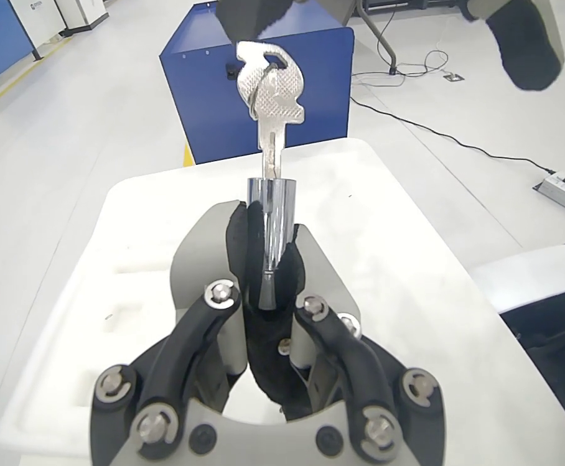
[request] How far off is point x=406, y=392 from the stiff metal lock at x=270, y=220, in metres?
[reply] 0.068
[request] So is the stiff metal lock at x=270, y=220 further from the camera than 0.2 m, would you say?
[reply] no
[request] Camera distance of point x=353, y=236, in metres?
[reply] 0.495
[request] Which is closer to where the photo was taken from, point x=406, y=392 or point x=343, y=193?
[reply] point x=406, y=392
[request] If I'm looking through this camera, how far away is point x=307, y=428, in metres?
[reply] 0.061
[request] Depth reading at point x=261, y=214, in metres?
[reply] 0.114
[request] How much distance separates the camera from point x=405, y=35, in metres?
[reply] 2.930
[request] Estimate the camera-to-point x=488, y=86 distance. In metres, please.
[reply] 2.104
